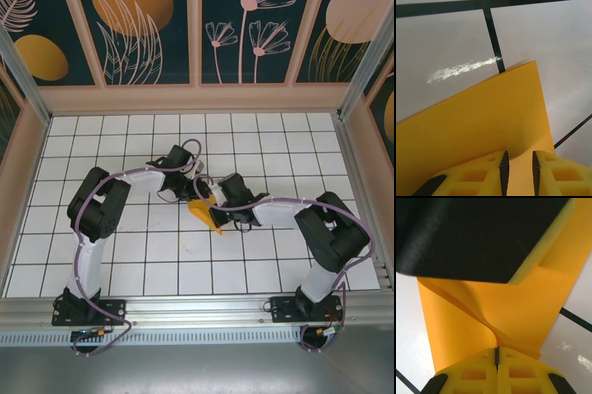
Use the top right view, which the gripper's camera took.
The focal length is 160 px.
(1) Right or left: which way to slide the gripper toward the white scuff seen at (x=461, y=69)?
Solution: Left
